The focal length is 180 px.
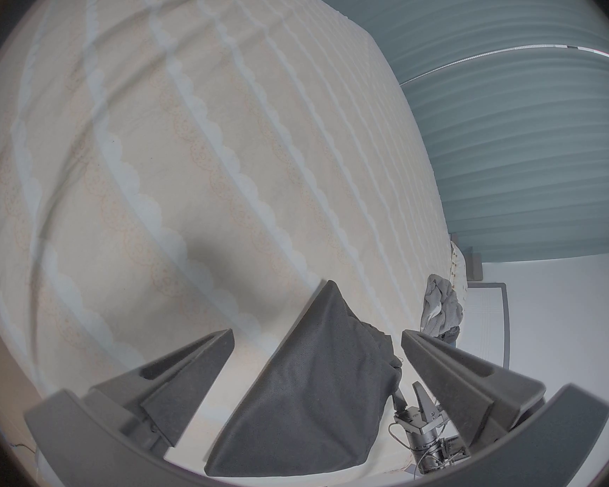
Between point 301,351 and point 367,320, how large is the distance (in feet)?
0.486

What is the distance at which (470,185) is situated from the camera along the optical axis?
104.3 cm

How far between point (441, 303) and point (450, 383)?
0.646 meters

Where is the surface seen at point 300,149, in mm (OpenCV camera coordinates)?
(-5, -109, 198)

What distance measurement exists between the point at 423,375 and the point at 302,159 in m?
0.215

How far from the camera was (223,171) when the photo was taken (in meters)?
0.139

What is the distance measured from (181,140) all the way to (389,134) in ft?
1.591

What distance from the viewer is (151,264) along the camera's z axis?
10.0cm

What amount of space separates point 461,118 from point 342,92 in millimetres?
1264

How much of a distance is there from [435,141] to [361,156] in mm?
1284

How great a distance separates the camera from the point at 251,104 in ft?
0.515

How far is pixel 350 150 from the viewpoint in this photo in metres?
0.268

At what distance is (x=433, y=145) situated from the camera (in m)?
1.067

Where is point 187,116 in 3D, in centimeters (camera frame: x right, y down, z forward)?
(-9.7, -10.4, 11.7)

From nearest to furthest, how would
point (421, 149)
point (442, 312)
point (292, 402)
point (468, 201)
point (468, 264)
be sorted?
point (292, 402) → point (442, 312) → point (421, 149) → point (468, 201) → point (468, 264)

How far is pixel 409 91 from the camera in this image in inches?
36.43

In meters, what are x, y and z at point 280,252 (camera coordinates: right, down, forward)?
(-0.023, 0.008, 0.170)

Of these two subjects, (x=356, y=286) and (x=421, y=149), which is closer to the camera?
(x=356, y=286)

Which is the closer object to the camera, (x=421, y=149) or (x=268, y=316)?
(x=268, y=316)

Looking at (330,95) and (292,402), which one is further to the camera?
(330,95)

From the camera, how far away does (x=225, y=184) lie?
0.140 metres

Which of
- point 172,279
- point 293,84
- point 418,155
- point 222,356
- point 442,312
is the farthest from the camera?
point 418,155

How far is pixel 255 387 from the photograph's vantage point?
0.128 metres
